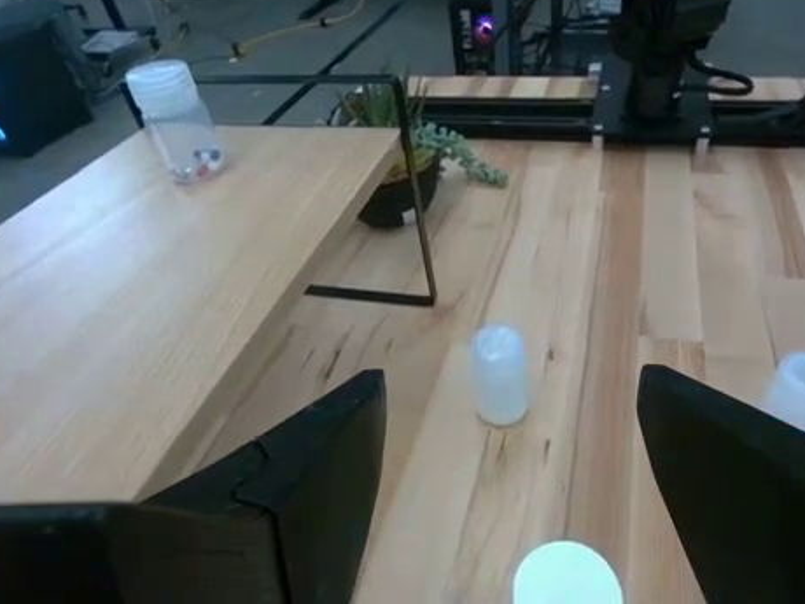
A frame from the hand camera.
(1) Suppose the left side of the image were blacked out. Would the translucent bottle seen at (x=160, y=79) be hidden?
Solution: Yes.
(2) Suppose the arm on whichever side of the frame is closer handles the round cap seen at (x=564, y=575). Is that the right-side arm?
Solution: Yes.
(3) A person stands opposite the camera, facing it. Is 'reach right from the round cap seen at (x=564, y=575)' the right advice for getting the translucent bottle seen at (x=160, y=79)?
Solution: Yes.
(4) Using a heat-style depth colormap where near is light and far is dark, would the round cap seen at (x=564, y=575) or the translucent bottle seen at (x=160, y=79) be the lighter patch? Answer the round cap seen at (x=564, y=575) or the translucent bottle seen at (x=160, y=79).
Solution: The round cap.
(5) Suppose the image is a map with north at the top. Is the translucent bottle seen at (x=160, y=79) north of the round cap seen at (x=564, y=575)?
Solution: Yes.
